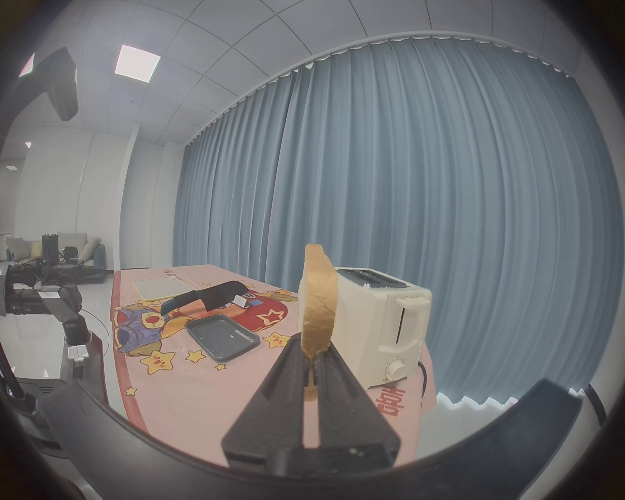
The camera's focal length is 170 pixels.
How far is the surface at 253,219 from me, looking through this camera, in mm? Return JSON. -> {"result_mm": 1507}
How far is the surface at 314,210 from me, looking through this camera, in mm? Return JSON. -> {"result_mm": 1169}
How far is the surface at 400,171 from me, looking through this camera, in mm? Return JSON. -> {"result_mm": 892}
How far is the surface at 336,166 from me, looking through this camera, in mm? Return JSON. -> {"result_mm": 1096}
How far is the surface at 397,326 from me, looking through this camera, in mm? Return JSON. -> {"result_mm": 205}
How far is the surface at 414,346 from me, looking through this camera, in mm? Return JSON. -> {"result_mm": 216}
depth from camera for the surface at 423,166
(Unit: mm) Return JSON. -> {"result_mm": 812}
In the actual world, the surface at 400,171 is how far from the surface at 423,166, in mm? Return JSON. -> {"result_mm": 143}
